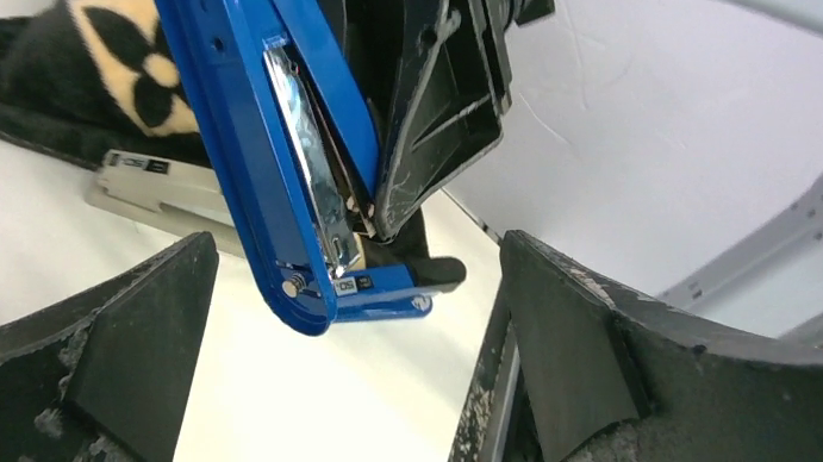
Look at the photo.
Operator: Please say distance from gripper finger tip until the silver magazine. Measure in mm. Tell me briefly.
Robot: My estimate: 45 mm.
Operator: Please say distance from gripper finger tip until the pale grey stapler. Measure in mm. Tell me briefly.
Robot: My estimate: 261 mm.
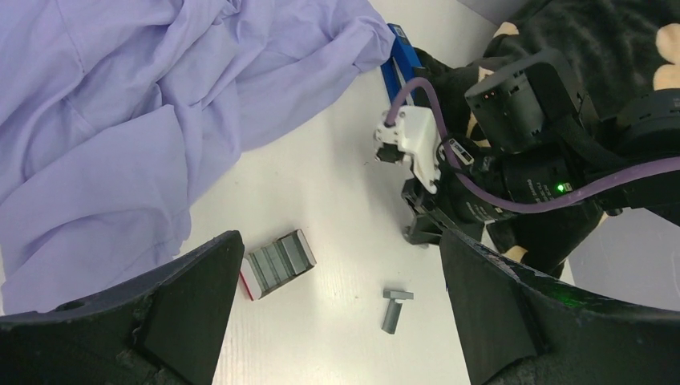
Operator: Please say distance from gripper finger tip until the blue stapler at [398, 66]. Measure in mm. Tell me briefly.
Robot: My estimate: 393 mm.
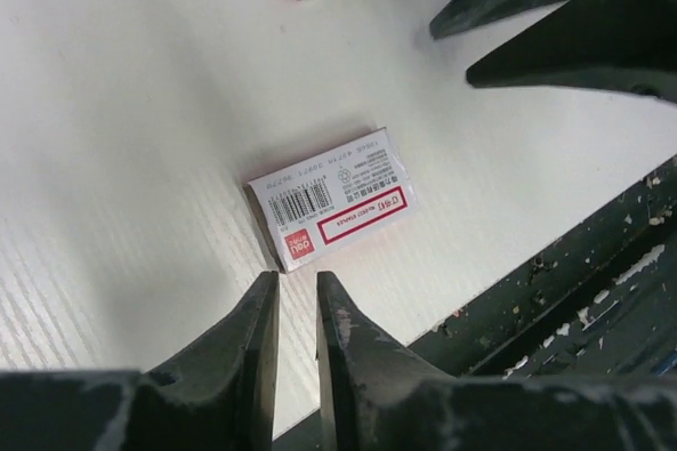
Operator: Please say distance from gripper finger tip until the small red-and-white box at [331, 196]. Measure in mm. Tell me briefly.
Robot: My estimate: 61 mm.
